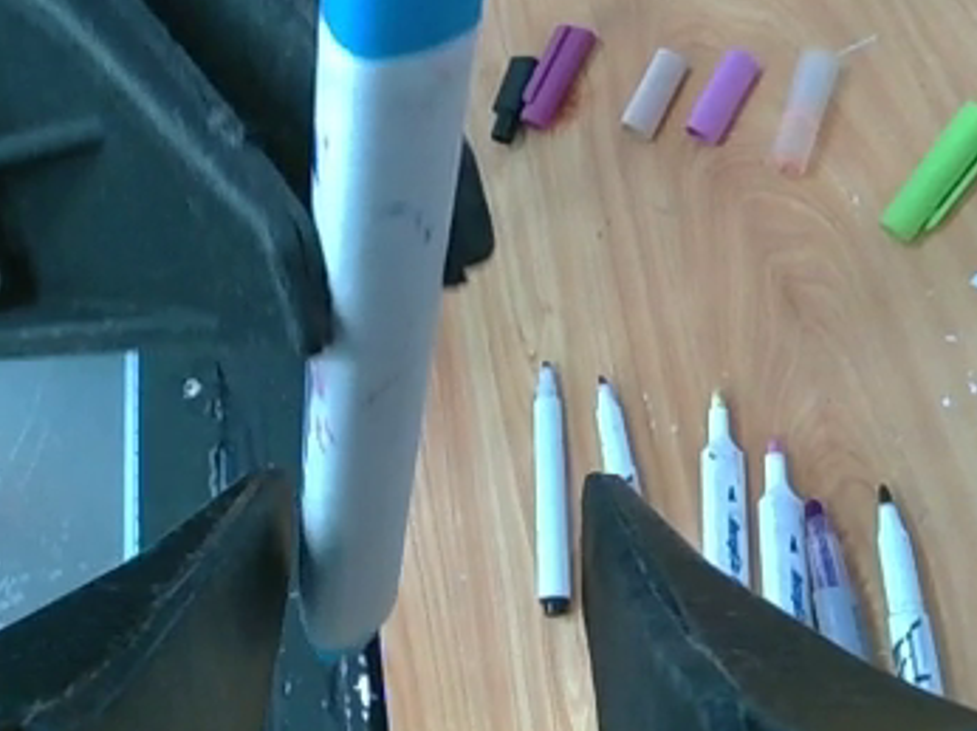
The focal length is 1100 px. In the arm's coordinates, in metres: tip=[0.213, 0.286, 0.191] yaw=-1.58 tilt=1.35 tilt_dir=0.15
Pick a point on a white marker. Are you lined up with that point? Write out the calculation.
White marker: at (724, 461)
Spot straight below the gripper: (849, 672)
Error right in the picture ≈ -0.027 m
Error up in the picture ≈ 0.061 m
Picture right, in the arm's axes = (cos(yaw), sin(yaw)) = (cos(-1.58), sin(-1.58)) = (-0.009, -1.000)
Picture up, in the arm's axes = (-sin(yaw), cos(yaw)) = (1.000, -0.009)
Move = error right × picture right + error up × picture up = -0.027 × (-0.009, -1.000) + 0.061 × (1.000, -0.009) = (0.061, 0.026) m
Goal = tip + move = (0.213, 0.286) + (0.061, 0.026) = (0.274, 0.312) m
Distance to move = √(0.061² + 0.026²) = 0.066 m
Lined up (within 0.02 m)? 0.066 ≥ 0.02, so no
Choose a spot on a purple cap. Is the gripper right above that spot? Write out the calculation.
Purple cap: at (710, 119)
Spot straight below the gripper: (849, 672)
Error right in the picture ≈ -0.019 m
Error up in the picture ≈ 0.178 m
Picture right, in the arm's axes = (cos(yaw), sin(yaw)) = (cos(-1.58), sin(-1.58)) = (-0.009, -1.000)
Picture up, in the arm's axes = (-sin(yaw), cos(yaw)) = (1.000, -0.009)
Move = error right × picture right + error up × picture up = -0.019 × (-0.009, -1.000) + 0.178 × (1.000, -0.009) = (0.178, 0.017) m
Goal = tip + move = (0.213, 0.286) + (0.178, 0.017) = (0.391, 0.303) m
Distance to move = √(0.178² + 0.017²) = 0.179 m
Lined up (within 0.02 m)? 0.179 ≥ 0.02, so no
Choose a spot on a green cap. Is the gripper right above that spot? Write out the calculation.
Green cap: at (969, 142)
Spot straight below the gripper: (849, 672)
Error right in the picture ≈ 0.057 m
Error up in the picture ≈ 0.137 m
Picture right, in the arm's axes = (cos(yaw), sin(yaw)) = (cos(-1.58), sin(-1.58)) = (-0.009, -1.000)
Picture up, in the arm's axes = (-sin(yaw), cos(yaw)) = (1.000, -0.009)
Move = error right × picture right + error up × picture up = 0.057 × (-0.009, -1.000) + 0.137 × (1.000, -0.009) = (0.136, -0.058) m
Goal = tip + move = (0.213, 0.286) + (0.136, -0.058) = (0.349, 0.228) m
Distance to move = √(0.136² + (-0.058)²) = 0.148 m
Lined up (within 0.02 m)? 0.148 ≥ 0.02, so no
